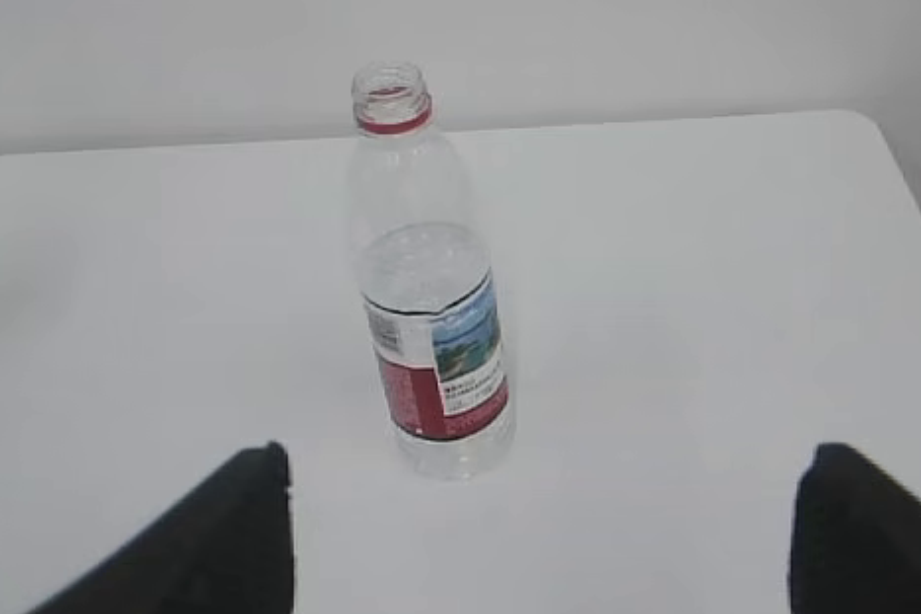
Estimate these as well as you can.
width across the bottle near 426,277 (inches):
2.3
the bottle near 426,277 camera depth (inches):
16.1
